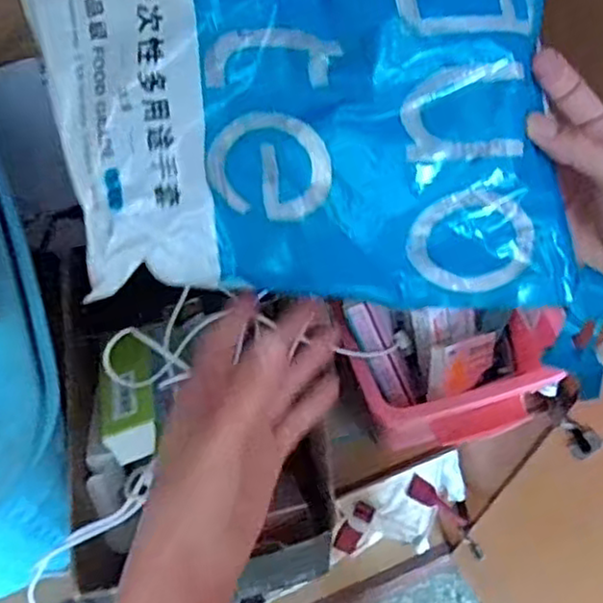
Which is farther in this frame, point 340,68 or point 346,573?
point 346,573

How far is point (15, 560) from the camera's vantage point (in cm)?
55.8

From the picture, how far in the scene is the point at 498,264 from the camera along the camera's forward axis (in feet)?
1.124

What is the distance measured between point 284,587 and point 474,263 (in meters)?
0.843

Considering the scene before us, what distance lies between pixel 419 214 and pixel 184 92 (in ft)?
0.420

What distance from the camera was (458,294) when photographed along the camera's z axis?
35.2 centimetres

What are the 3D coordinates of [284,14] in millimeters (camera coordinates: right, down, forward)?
(-8, -134, 328)

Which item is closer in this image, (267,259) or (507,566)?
(267,259)

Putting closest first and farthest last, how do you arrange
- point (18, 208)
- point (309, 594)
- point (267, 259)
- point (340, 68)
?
point (340, 68)
point (267, 259)
point (18, 208)
point (309, 594)

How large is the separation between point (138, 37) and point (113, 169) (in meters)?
0.064

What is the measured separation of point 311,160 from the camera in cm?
33.6

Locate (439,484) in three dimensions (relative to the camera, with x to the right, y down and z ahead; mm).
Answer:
(204, 271, 1022)

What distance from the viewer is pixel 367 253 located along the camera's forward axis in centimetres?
34.7

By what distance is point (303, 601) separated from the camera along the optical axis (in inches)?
42.02

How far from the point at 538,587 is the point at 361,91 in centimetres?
104.7

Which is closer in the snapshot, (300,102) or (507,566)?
(300,102)

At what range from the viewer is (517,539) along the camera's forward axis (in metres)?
1.133

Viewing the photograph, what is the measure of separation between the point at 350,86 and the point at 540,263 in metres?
0.128

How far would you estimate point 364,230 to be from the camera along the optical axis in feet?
1.123

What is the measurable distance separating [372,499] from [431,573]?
459 mm

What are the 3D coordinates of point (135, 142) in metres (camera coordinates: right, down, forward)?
(-0.082, -0.078, 0.350)

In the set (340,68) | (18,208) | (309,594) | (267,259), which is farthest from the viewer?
(309,594)

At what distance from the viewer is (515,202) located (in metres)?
0.332
